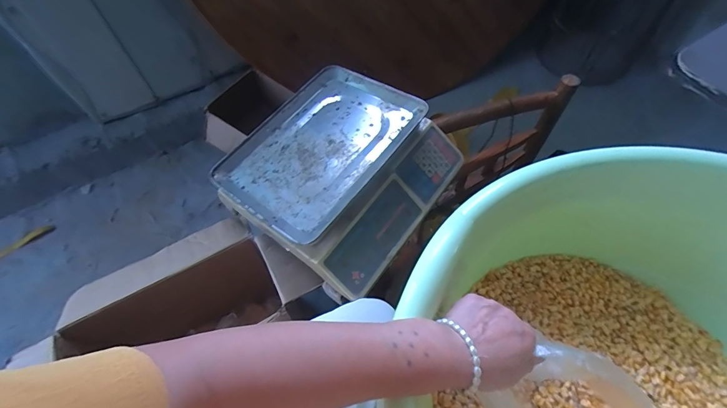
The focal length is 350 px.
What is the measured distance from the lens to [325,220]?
1.707 ft

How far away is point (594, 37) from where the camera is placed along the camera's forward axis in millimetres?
1205

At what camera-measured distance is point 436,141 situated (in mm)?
634

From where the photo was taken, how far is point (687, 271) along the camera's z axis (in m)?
0.493

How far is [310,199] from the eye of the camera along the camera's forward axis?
560 mm

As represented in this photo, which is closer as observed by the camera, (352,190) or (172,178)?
(352,190)

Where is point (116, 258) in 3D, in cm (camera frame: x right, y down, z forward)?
(-77.8, 17.2, 109.7)

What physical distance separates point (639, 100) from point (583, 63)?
0.224 meters

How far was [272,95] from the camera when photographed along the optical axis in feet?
3.906

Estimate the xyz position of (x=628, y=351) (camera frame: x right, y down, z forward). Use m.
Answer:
(0.361, 0.201, 0.474)

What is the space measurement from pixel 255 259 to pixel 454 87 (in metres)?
1.080

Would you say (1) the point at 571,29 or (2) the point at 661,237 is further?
(1) the point at 571,29

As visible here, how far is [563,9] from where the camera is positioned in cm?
122.1

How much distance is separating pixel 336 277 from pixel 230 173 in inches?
10.35

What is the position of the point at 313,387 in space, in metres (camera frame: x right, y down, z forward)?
(-0.037, 0.134, 0.255)

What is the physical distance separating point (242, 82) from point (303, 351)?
1097 mm

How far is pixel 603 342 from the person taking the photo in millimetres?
481

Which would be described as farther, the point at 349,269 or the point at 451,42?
the point at 451,42

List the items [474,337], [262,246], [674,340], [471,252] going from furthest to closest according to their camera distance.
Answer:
[262,246]
[674,340]
[471,252]
[474,337]

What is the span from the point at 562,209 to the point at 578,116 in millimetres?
909

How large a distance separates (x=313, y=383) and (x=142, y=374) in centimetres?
11.0

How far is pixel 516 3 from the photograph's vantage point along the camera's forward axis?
1.214 meters

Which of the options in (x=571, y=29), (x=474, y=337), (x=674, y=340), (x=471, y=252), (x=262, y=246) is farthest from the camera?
(x=571, y=29)
